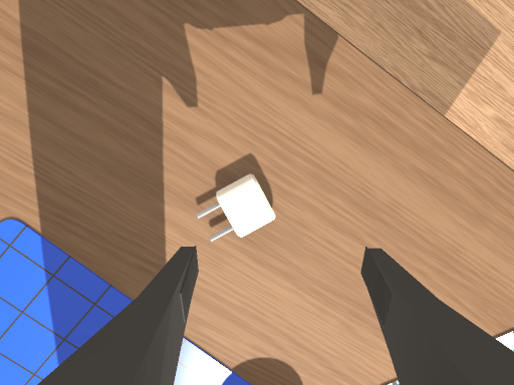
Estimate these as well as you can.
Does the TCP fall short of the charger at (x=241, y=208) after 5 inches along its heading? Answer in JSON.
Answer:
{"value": false}
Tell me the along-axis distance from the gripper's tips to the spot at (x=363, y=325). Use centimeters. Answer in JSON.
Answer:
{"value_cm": 6.6}
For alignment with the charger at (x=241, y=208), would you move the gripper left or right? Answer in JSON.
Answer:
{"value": "left"}
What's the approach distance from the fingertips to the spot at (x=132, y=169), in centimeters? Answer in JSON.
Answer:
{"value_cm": 8.6}
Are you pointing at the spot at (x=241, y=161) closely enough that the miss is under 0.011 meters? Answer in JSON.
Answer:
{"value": false}
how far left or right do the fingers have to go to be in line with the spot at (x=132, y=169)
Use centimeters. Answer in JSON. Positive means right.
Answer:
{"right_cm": -9.8}
